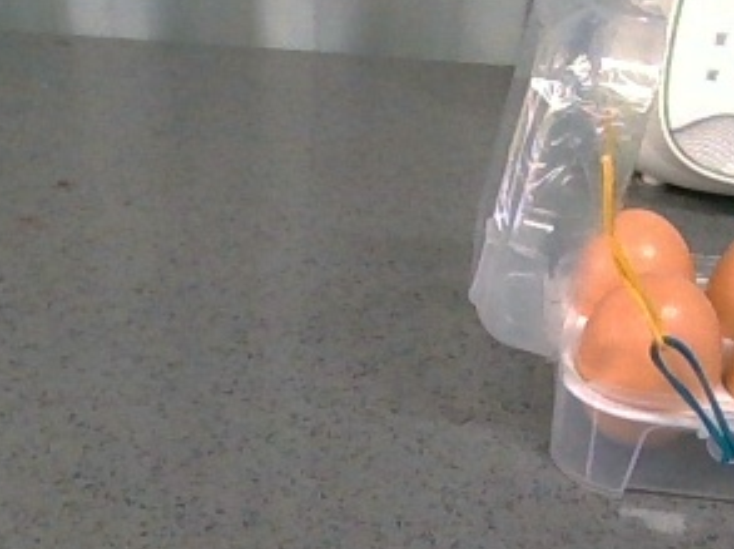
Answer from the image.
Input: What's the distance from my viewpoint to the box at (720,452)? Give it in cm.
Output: Around 28.8cm
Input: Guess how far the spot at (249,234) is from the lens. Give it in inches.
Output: Around 18.6in
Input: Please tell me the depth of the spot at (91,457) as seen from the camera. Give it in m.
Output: Around 0.311m
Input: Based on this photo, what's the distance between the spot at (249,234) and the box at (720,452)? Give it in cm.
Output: Around 25.2cm
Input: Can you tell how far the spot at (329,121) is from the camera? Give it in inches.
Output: Around 25.2in
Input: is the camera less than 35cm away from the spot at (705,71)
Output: No
